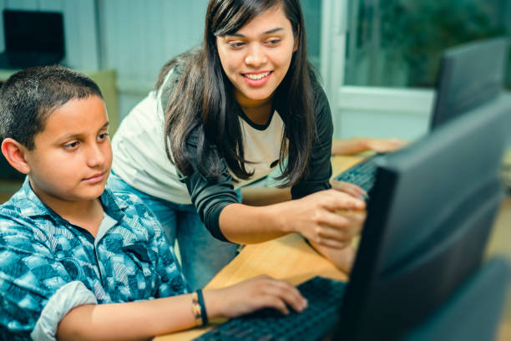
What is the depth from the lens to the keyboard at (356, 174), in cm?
122.7
